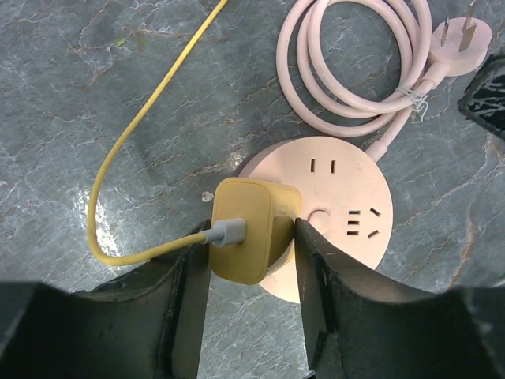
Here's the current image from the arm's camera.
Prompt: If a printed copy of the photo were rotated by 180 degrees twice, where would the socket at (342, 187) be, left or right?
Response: Right

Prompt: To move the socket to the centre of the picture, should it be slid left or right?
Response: Left

